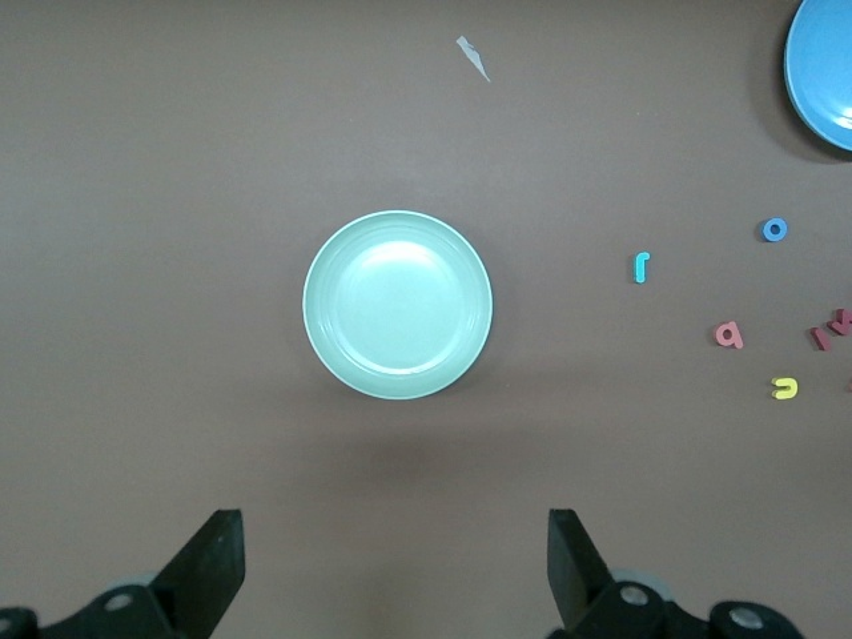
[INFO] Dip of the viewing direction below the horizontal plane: 84 deg
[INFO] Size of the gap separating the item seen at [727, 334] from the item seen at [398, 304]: 9.8 in
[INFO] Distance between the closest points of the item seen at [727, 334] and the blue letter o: 3.6 in
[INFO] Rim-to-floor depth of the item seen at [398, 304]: 0.7 in
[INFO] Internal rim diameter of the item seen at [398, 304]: 7.2 in
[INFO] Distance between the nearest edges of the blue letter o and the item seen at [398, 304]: 11.8 in
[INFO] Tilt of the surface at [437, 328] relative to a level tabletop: 2 deg
